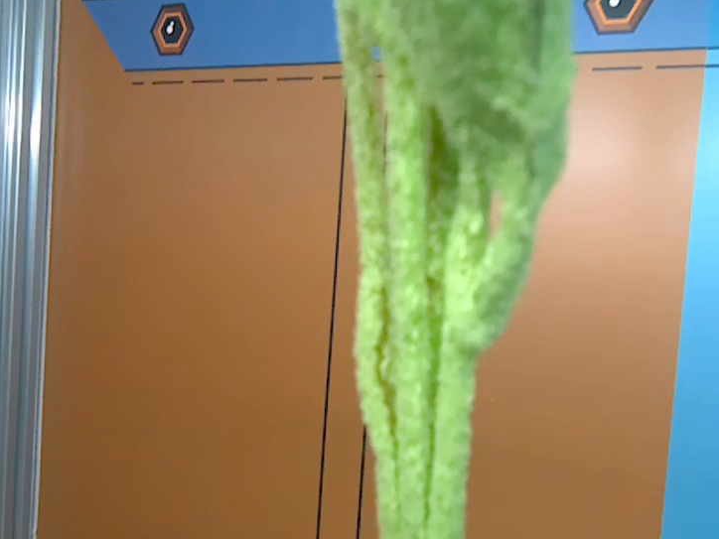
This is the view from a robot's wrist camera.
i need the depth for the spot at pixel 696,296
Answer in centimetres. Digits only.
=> 45.2
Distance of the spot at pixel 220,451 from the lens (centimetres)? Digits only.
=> 61.1
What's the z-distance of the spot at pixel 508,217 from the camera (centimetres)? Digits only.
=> 6.1
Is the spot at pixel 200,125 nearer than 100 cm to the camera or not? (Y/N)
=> Y
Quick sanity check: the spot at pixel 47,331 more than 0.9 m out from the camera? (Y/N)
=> N
